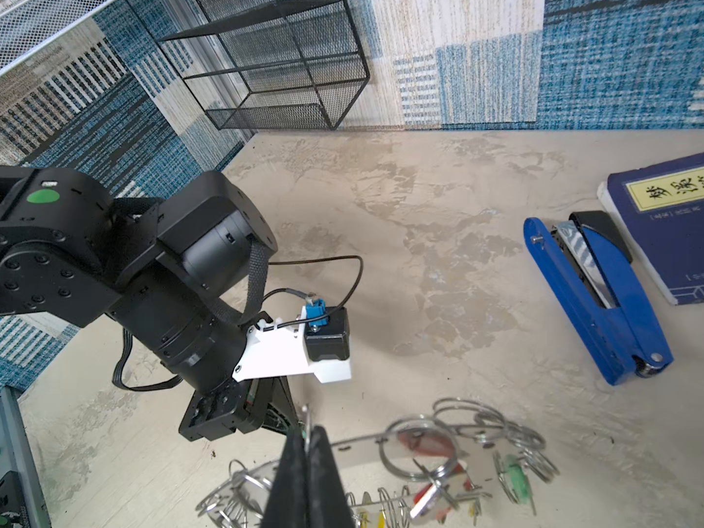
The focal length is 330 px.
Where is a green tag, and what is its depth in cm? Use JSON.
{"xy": [44, 195], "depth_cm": 19.2}
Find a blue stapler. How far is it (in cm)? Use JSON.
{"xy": [582, 258], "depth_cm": 29.3}
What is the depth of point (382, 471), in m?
0.282
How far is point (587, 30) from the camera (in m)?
0.363
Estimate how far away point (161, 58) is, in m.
0.697
